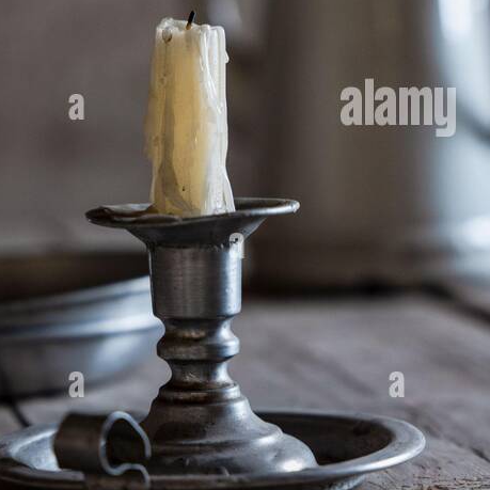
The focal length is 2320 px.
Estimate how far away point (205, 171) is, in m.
0.69
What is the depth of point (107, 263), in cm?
98.8
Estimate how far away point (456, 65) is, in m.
1.20
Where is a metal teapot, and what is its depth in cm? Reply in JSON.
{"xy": [390, 56], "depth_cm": 119.2}
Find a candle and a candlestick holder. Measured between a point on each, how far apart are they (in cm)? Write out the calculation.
Candle: at (188, 120), depth ≈ 68.8 cm
Candlestick holder: at (200, 399), depth ≈ 70.9 cm
Offset in the image plane ≈ 8.5 cm
Depth offset = 70.9 − 68.8 = 2.1 cm
Total distance = √(offset in the image plane² + depth offset²) = √(8.5² + 2.1²) = 8.8 cm
